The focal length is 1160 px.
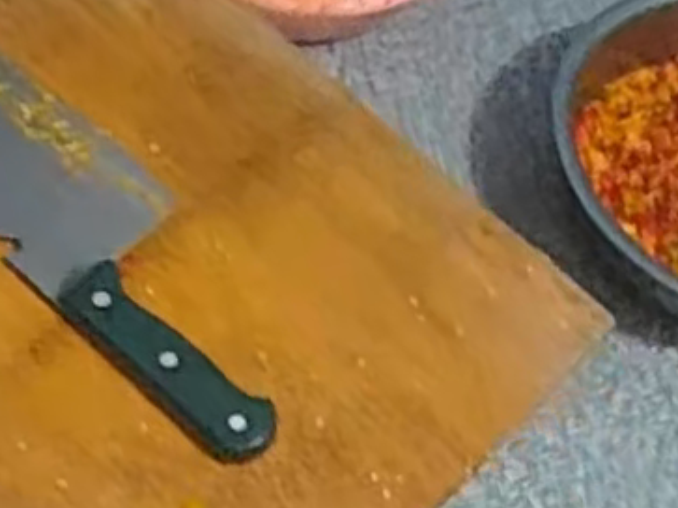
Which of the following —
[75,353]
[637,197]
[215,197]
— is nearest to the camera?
[75,353]

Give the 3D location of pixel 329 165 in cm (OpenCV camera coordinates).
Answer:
(-0.5, -4.2, 55.5)

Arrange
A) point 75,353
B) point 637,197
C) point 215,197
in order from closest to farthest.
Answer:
point 75,353 → point 215,197 → point 637,197

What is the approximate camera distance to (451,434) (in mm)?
502

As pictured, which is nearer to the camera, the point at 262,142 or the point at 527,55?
the point at 262,142

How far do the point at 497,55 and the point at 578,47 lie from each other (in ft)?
0.313

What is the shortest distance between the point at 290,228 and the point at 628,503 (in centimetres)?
48.9

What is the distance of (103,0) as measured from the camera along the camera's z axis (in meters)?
0.576

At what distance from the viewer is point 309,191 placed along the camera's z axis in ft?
1.803

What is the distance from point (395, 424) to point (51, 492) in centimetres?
14.8

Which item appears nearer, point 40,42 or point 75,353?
point 75,353

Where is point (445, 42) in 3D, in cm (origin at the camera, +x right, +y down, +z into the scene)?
(10.0, -20.3, 112.7)

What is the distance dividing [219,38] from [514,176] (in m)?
0.533

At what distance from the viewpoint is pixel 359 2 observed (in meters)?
1.032

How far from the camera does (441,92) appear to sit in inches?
43.67

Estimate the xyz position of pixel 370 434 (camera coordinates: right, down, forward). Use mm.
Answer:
(13, 77, 499)

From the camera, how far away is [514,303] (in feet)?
1.768

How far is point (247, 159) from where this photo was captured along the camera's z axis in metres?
0.546

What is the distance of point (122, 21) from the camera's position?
1.892 ft

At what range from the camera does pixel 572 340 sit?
20.78 inches

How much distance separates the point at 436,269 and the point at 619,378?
473mm

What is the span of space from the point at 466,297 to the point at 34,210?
0.201 meters

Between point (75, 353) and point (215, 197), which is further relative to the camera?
point (215, 197)
